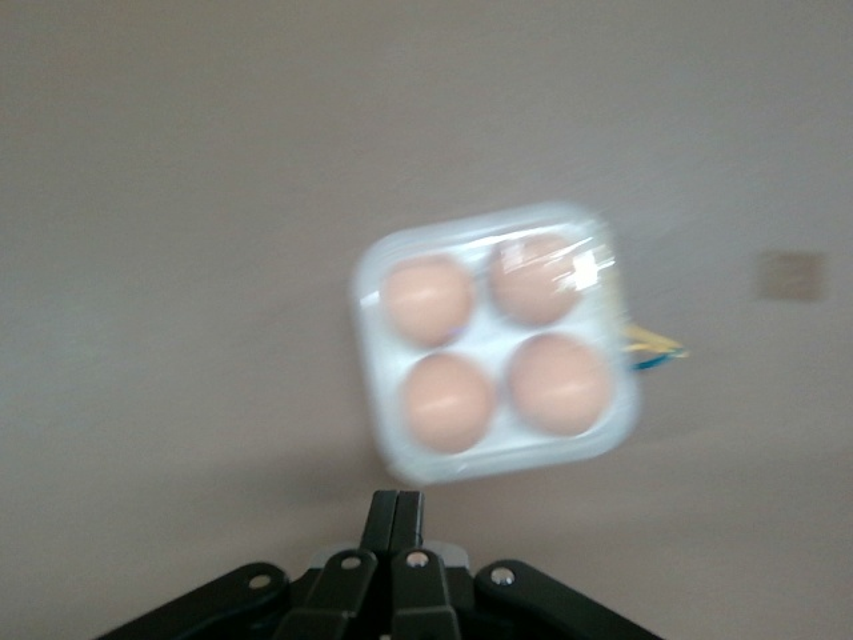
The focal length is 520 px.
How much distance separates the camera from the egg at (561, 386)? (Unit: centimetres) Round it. 20 cm
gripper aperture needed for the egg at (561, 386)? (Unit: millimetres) 42 mm
